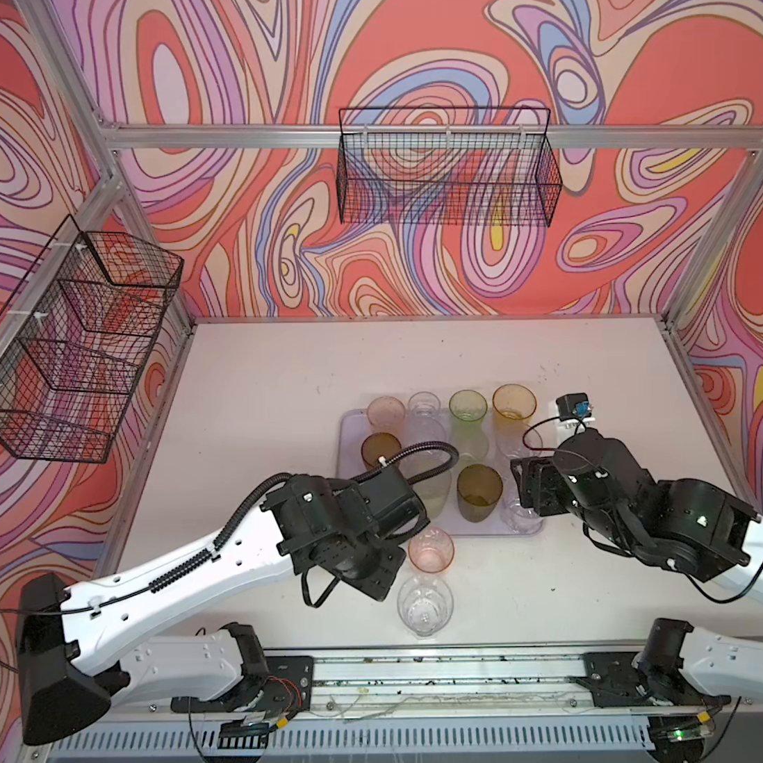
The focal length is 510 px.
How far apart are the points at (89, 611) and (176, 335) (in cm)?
93.8
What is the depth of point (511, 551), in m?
0.884
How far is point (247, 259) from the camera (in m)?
1.136
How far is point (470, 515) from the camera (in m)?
0.895
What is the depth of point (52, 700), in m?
0.389
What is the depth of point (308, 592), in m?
0.548
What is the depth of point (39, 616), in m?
0.443
